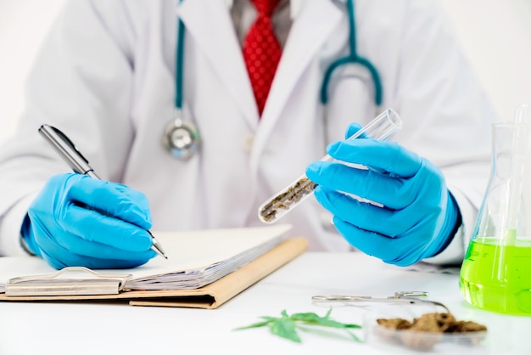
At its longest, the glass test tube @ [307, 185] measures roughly 5.6 in.
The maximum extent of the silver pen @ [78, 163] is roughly 6.2 in.
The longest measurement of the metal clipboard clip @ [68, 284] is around 3.9 in.
